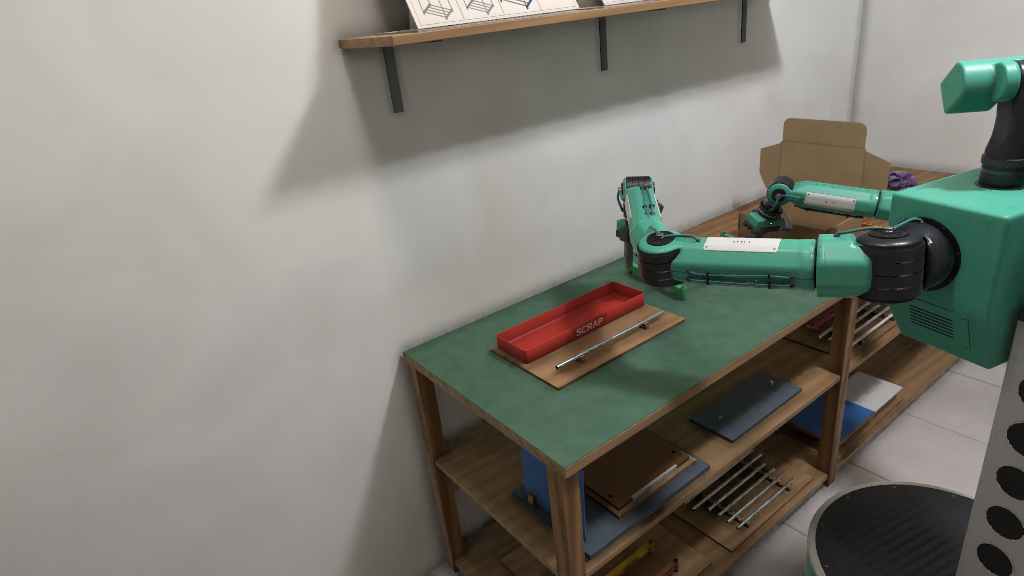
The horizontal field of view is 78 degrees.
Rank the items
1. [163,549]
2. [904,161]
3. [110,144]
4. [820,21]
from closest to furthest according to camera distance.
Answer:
[110,144], [163,549], [820,21], [904,161]

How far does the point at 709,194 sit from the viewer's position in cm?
228.0

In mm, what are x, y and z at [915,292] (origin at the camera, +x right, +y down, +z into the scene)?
(686, 8, 1070)

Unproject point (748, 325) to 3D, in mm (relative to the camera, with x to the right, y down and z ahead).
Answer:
(591, 94, 1573)

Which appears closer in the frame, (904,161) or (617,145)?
(617,145)

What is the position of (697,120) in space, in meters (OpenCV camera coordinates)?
(0.627, -0.566, 2.128)

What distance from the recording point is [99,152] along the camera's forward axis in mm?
1131

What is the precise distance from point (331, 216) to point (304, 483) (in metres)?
0.675

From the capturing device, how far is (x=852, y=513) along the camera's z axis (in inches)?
63.78

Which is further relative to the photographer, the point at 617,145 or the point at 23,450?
the point at 617,145

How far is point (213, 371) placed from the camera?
1360mm

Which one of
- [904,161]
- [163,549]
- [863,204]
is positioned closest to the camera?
[163,549]

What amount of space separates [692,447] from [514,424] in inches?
24.41

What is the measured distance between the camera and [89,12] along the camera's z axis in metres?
1.070

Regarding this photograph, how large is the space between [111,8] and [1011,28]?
108.13 inches

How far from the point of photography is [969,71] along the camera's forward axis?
1.078 metres

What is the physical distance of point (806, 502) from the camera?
2022mm

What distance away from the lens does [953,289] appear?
110.1 centimetres

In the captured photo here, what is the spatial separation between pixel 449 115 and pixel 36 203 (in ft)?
2.808

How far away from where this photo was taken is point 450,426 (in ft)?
5.962

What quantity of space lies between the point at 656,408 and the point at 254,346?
34.86 inches

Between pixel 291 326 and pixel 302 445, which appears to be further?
pixel 302 445

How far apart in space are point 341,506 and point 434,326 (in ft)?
1.744
